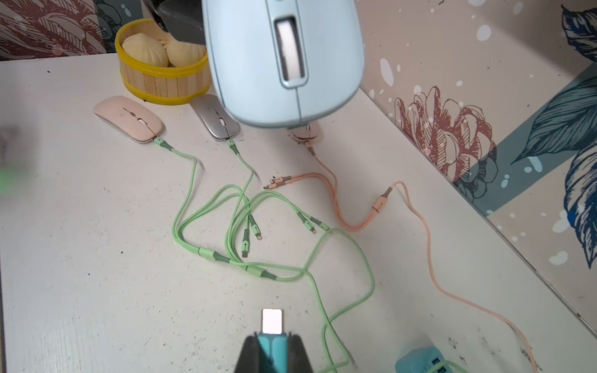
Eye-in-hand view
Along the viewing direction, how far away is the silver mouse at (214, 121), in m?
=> 0.455 m.
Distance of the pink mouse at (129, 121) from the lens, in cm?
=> 40.9 cm.
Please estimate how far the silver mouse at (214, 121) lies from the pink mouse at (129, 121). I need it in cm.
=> 13.6 cm.
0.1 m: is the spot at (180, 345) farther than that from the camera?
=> Yes.
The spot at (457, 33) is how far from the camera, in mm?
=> 554 mm.
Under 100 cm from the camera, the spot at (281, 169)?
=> Yes.
